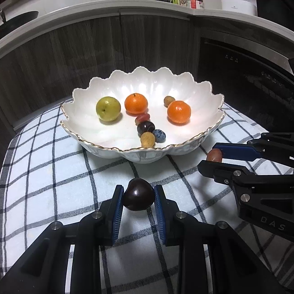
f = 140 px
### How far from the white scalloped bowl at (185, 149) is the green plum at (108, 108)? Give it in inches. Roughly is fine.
6in

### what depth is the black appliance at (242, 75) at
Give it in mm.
434mm

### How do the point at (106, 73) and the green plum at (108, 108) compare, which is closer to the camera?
The green plum at (108, 108)

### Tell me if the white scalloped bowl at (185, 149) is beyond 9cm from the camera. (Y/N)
Y

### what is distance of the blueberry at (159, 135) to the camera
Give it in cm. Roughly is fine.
21cm

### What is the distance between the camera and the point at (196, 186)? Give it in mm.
173mm

